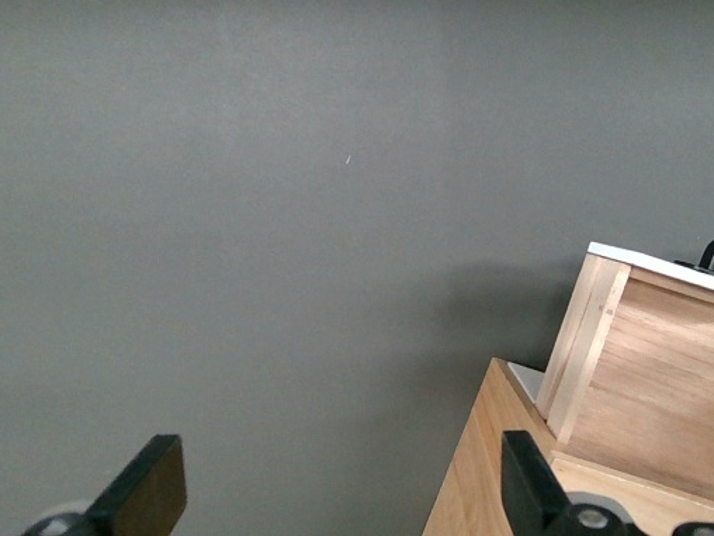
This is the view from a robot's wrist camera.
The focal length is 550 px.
Prompt: closest to cam between the drawer seen at column 685, row 369 and the point at column 361, row 425?
[A] the point at column 361, row 425
[B] the drawer seen at column 685, row 369
Response: [B] the drawer seen at column 685, row 369

Prompt: What distance separates the point at column 352, row 280 from the camera?
[A] 564 millimetres
[B] 58 millimetres
[C] 123 millimetres
[D] 264 millimetres
Response: [A] 564 millimetres

Prompt: Which is farther away in this picture, the point at column 647, row 470 or the point at column 416, row 189?
[A] the point at column 647, row 470
[B] the point at column 416, row 189
Response: [B] the point at column 416, row 189

Prompt: How far off is the point at column 621, row 460 from whoever took this picture?
[A] 239 millimetres
[B] 454 millimetres
Response: [B] 454 millimetres

